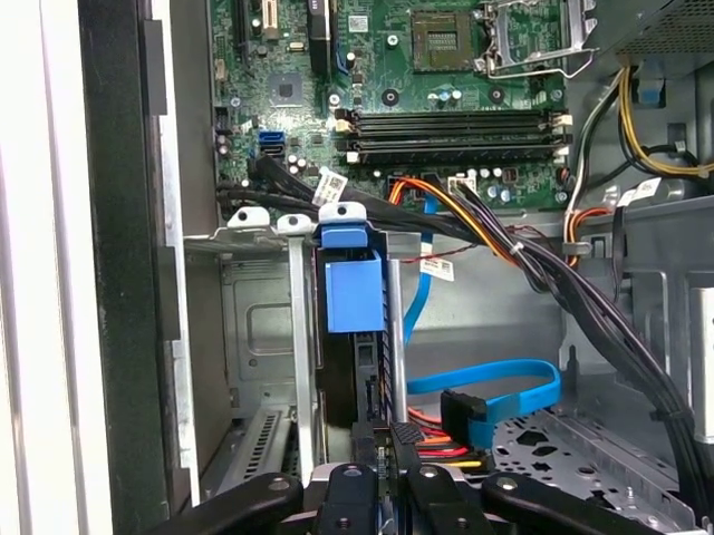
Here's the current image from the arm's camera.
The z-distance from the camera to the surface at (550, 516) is 0.096 m.
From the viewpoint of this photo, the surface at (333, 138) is 0.301 m away.
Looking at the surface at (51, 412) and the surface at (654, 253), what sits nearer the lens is the surface at (654, 253).
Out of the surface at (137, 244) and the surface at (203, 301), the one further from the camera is the surface at (203, 301).
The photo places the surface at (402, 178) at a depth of 0.279 m.
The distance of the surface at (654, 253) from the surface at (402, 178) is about 0.147 m.
